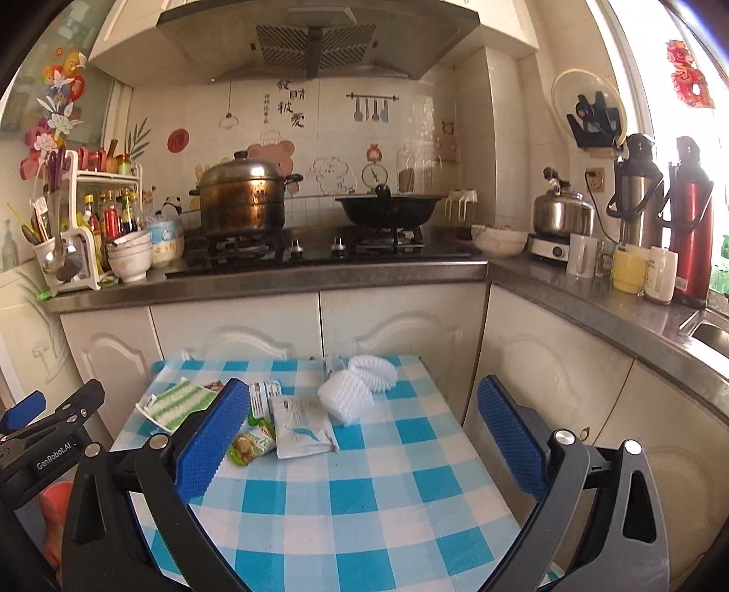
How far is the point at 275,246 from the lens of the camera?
767mm

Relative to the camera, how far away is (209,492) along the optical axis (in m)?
0.26

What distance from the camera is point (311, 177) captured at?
3.194ft

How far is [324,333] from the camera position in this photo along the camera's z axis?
0.61 m

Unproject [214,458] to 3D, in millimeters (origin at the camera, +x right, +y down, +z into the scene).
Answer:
(-53, 55, 77)

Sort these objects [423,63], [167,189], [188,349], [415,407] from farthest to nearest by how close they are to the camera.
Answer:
[167,189], [423,63], [188,349], [415,407]

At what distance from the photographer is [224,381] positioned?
50.6 centimetres

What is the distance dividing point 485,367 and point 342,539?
1.904 feet

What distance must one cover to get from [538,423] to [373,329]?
56.1 cm

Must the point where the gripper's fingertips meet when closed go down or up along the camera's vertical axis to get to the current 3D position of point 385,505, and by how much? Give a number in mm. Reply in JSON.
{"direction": "down", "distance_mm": 214}

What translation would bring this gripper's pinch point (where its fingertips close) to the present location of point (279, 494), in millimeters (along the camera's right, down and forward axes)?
(-112, 210, 154)

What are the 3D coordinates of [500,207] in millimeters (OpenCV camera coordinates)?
(473, -332, 879)

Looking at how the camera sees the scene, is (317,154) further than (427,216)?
Yes

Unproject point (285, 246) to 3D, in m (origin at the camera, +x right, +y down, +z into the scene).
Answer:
(-0.249, -0.169, 0.825)

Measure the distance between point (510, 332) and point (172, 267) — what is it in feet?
2.79

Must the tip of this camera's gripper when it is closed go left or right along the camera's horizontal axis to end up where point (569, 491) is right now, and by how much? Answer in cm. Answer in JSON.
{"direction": "right", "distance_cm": 5.0}

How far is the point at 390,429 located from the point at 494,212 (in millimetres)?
812

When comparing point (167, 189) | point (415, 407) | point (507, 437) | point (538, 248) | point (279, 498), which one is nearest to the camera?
point (507, 437)

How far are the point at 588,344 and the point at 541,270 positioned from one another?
240mm

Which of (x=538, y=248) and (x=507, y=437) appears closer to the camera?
(x=507, y=437)

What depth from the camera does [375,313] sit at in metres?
0.62

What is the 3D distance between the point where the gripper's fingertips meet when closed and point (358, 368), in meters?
0.37

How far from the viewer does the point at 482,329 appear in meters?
0.69

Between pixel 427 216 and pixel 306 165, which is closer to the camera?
pixel 427 216

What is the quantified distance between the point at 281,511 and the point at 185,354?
0.46 m

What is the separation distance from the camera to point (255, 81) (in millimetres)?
786

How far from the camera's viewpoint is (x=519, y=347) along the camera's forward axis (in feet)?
1.80
